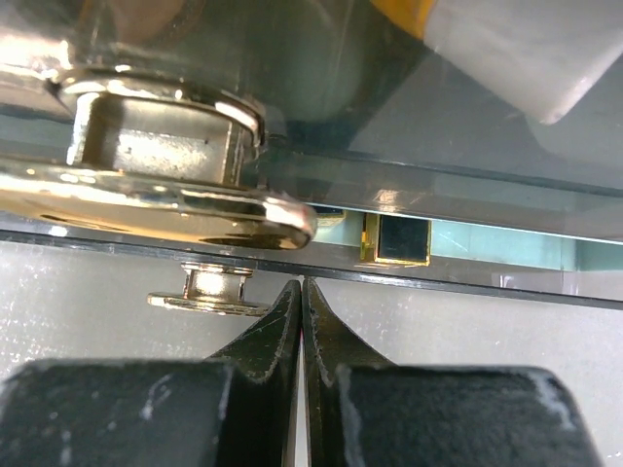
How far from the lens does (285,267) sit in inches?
6.52

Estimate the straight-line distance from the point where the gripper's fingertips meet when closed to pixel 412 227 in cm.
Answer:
4.9

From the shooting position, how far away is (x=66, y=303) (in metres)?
0.156

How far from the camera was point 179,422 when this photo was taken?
0.030 metres

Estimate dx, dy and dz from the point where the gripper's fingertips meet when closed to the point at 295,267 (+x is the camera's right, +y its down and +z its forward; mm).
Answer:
(-3, -7, 17)

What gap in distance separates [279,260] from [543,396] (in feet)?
0.447

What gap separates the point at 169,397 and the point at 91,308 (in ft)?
0.487

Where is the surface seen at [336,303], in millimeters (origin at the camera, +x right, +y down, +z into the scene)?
(11, 29, 170)

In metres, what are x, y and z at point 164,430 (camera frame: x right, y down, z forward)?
(-0.012, 0.015, 0.030)

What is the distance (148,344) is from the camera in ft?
0.515

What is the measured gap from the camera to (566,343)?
0.597 feet

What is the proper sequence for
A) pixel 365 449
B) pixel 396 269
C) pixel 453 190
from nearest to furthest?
pixel 365 449 → pixel 453 190 → pixel 396 269

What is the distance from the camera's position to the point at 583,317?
184 millimetres

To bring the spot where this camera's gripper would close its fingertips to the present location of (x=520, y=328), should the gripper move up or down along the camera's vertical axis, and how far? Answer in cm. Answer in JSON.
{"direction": "down", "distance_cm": 2.3}

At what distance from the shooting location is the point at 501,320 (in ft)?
0.585

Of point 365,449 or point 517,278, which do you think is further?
point 517,278

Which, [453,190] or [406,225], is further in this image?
[406,225]

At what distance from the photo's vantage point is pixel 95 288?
157 millimetres

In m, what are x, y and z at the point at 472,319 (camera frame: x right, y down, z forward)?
(0.075, 0.039, 0.177)

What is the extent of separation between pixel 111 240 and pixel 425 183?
0.415 ft

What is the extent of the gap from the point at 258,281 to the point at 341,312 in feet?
0.128

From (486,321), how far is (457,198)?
80 mm

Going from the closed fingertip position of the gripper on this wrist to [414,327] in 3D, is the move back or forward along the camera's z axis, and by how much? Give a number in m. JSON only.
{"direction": "forward", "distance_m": 0.024}

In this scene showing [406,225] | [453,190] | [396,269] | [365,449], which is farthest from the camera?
[396,269]

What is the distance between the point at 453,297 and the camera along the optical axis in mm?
176

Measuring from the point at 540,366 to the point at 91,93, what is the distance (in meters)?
0.205
